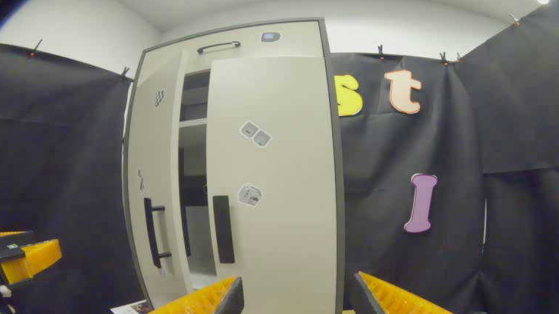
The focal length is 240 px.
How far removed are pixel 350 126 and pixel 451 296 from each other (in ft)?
3.83

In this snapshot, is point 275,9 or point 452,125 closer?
point 452,125

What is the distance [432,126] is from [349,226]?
68.3cm

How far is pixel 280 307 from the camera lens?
41.5 cm

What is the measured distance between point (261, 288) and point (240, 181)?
0.26 meters

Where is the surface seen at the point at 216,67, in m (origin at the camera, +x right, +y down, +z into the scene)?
(-0.142, -0.231, 0.484)

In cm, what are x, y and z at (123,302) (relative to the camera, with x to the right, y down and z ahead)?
(-92.7, 88.9, 87.1)

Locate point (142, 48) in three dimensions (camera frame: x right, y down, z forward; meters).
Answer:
(-1.004, -0.953, 1.354)

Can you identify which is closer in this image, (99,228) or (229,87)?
(229,87)

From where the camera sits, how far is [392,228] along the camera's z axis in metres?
0.94

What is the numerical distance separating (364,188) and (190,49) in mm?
911

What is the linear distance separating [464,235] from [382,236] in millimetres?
456

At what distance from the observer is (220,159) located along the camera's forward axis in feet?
1.48

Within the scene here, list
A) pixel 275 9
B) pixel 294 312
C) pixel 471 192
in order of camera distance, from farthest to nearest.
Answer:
pixel 275 9
pixel 471 192
pixel 294 312

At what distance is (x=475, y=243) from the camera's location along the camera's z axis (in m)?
0.80

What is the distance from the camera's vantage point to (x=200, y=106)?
82.9cm

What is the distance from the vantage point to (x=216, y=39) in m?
0.56

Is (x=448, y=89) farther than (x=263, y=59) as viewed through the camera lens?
Yes

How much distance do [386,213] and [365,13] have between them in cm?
140.0

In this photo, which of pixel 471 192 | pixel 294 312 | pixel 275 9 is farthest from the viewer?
pixel 275 9

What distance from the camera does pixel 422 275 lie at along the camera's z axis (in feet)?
2.81

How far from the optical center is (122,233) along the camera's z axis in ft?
3.41

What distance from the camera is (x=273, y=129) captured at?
1.528ft
